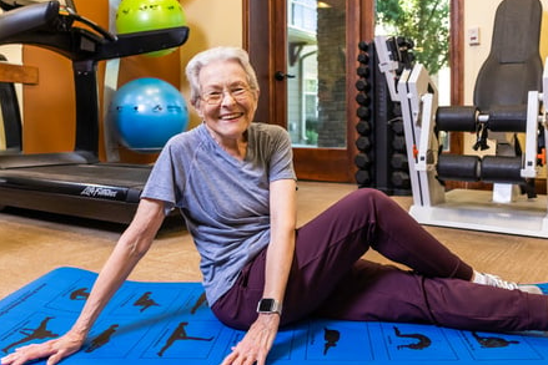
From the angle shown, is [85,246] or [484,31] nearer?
[85,246]

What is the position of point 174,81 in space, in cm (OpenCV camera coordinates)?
(-98, -100, 555)

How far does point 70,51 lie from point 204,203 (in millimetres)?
2763

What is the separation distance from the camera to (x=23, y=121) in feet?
14.4

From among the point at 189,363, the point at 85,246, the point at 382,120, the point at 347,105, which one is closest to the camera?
the point at 189,363

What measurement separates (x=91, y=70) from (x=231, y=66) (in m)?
2.76

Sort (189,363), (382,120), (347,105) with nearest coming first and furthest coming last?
(189,363), (382,120), (347,105)

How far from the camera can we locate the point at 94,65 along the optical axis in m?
3.73

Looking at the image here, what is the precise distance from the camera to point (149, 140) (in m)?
4.35

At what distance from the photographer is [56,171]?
128 inches

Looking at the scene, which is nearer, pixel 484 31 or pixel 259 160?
pixel 259 160

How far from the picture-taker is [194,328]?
4.65 feet

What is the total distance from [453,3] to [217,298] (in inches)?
134

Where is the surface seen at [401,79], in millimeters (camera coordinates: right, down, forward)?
(659, -536, 2807)

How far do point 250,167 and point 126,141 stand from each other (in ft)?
11.0

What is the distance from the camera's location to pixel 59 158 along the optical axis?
12.3ft

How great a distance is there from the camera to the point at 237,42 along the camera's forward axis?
208 inches

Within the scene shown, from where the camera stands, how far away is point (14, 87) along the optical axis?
4.01 metres

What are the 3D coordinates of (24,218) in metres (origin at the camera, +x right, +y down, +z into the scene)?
(-1.44, 0.21, 3.27)

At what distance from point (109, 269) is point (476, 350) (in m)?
0.84

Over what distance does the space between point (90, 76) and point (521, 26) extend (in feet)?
8.98

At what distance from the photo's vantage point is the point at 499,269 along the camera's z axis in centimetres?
200

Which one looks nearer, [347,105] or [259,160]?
[259,160]
